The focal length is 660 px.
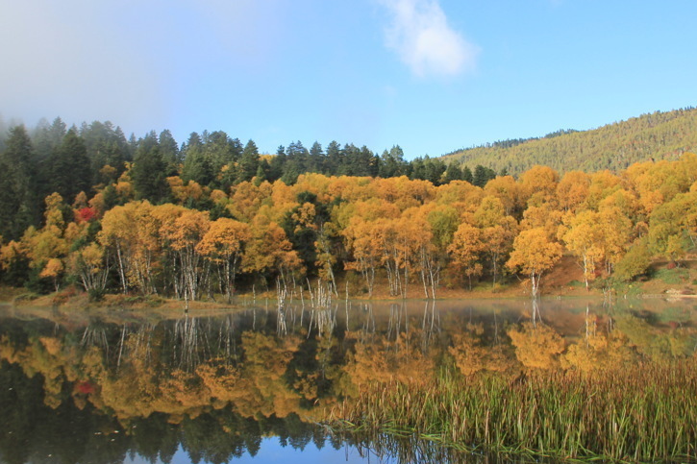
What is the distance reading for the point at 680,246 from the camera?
7739 cm

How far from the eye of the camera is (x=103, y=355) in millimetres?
33357

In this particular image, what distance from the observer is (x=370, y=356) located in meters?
30.4

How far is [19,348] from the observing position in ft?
121

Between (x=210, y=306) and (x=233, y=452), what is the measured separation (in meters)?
56.9

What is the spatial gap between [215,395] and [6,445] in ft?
23.1

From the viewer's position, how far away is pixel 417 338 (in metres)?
38.3

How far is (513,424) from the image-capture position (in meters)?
13.7

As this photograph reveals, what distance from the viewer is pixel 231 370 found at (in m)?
27.4

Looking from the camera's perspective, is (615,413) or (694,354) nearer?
(615,413)

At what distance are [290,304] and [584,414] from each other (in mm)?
66030

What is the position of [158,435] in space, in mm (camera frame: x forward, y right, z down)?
(16813, -4790, 5122)

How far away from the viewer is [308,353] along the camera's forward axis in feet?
108

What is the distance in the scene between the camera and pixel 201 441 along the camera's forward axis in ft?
53.2

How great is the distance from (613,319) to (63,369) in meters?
37.9

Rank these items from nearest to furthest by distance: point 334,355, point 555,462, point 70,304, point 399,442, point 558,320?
point 555,462 → point 399,442 → point 334,355 → point 558,320 → point 70,304

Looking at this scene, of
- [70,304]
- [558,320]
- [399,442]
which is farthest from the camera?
[70,304]

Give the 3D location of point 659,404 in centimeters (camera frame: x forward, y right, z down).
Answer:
(1313, 609, 339)

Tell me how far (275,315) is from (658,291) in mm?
42186

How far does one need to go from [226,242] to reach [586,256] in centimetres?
4151

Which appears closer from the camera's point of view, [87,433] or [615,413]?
[615,413]

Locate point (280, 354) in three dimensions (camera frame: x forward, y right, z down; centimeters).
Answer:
(3241, -333, 599)

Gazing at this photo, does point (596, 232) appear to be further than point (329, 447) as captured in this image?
Yes
